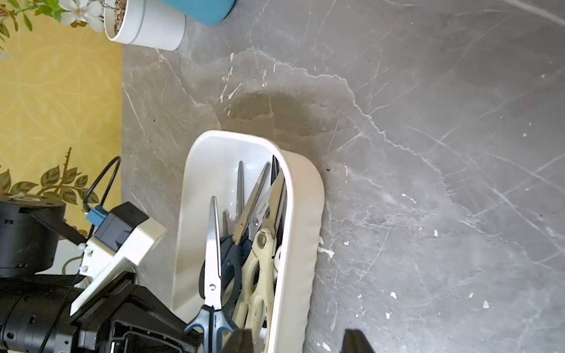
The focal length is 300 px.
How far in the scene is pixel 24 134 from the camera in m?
0.564

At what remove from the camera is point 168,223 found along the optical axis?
496 mm

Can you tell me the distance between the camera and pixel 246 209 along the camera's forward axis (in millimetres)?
342

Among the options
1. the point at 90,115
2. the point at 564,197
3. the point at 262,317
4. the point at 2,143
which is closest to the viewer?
the point at 564,197

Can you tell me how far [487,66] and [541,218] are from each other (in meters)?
0.100

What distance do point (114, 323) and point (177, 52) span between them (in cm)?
38.8

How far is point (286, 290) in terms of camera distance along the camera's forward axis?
0.798 ft

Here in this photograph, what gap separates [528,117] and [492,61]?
43 mm

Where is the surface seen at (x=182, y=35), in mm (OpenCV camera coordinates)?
(-157, -209, 475)

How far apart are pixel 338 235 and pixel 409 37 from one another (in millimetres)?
170

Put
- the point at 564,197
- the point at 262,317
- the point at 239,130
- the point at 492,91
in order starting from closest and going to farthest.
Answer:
the point at 564,197, the point at 492,91, the point at 262,317, the point at 239,130

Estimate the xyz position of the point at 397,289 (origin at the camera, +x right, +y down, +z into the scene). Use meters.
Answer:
(0.095, 0.086, 0.239)

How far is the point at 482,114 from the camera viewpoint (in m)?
0.203

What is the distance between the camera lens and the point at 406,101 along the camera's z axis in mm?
238

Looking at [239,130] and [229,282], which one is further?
[239,130]

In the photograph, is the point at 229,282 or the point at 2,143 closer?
the point at 229,282

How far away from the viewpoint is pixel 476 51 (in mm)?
207

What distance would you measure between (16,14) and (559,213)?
0.785 m

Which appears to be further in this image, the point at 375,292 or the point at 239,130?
the point at 239,130

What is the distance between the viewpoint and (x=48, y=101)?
57.7 centimetres

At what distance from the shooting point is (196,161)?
0.334 meters

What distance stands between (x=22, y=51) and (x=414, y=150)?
675 mm

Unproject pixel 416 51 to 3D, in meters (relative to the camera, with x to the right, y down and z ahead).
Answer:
(0.108, -0.093, 0.234)
